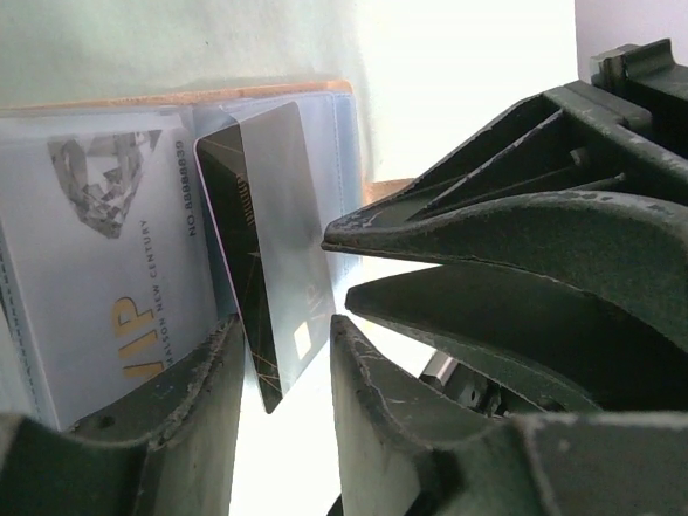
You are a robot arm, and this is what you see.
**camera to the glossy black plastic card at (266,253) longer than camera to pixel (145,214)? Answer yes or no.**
yes

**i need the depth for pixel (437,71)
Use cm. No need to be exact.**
25 cm

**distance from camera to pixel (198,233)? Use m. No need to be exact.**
0.13 m

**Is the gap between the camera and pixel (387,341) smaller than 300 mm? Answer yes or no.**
yes

